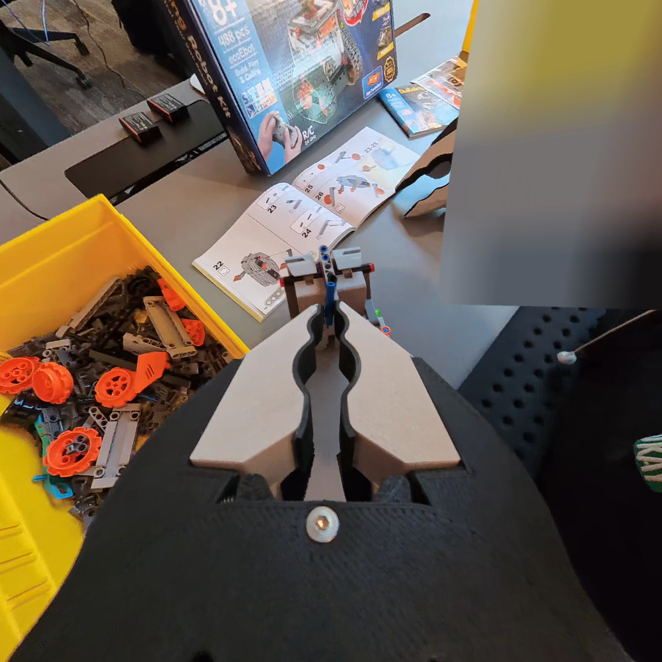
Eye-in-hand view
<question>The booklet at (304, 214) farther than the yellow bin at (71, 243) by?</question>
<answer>9.5 centimetres</answer>
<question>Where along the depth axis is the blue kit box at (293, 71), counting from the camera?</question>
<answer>35.4 centimetres</answer>
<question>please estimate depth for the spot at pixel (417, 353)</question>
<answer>31.9 centimetres</answer>
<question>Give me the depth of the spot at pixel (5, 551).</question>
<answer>18.8 centimetres</answer>
